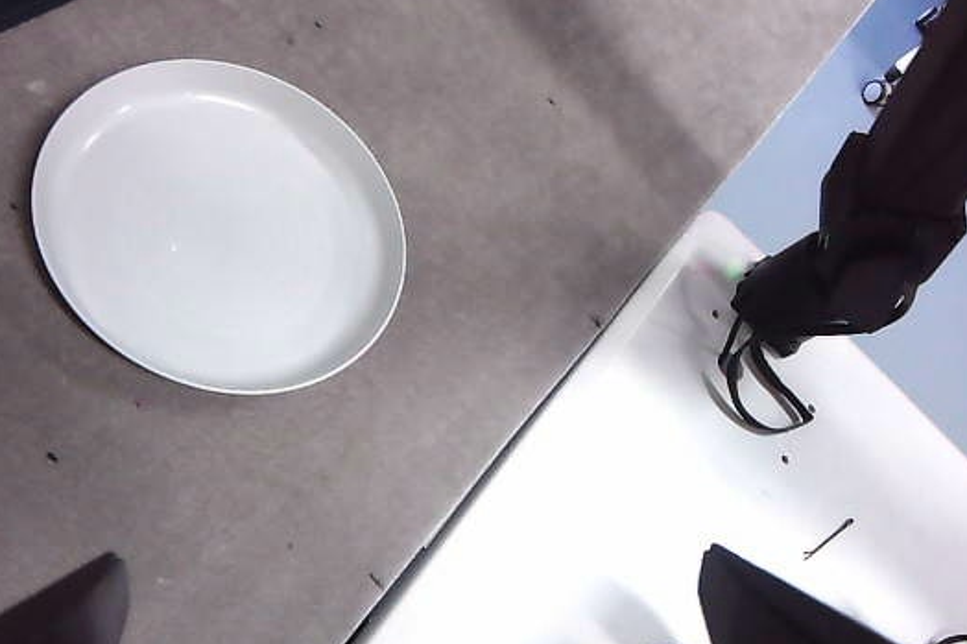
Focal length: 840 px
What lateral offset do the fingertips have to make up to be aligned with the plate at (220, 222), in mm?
Roughly 103 mm left for the plate at (220, 222).

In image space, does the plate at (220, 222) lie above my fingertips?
Yes.

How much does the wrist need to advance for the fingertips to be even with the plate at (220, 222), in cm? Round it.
Still 33 cm.

